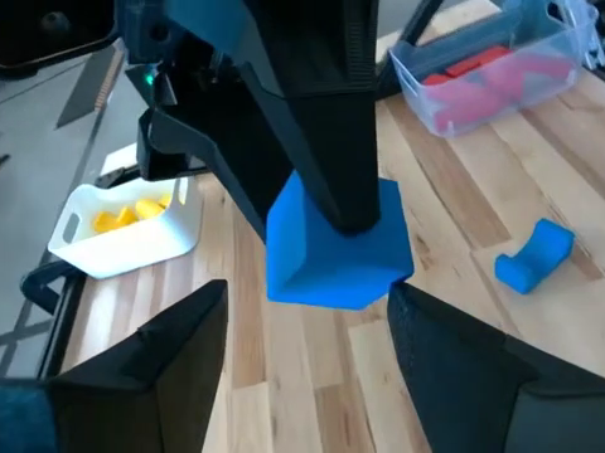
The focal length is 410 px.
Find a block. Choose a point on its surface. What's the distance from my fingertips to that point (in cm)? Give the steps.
Where the fingertips would meet: at (316, 301), depth ≈ 11.0 cm
Block: at (526, 268), depth ≈ 33.9 cm
Forward = object depth - fingertip depth = 33.9 - 11.0 = 22.9 cm
Right of the fingertips ≈ 19.7 cm
Down from the fingertips ≈ 1.3 cm
Straight-line distance = √(forward² + right² + down²) = √(22.9² + 19.7² + 1.3²) = 30.2 cm
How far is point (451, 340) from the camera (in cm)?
7.7
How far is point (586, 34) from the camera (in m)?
0.457
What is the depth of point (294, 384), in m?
0.379
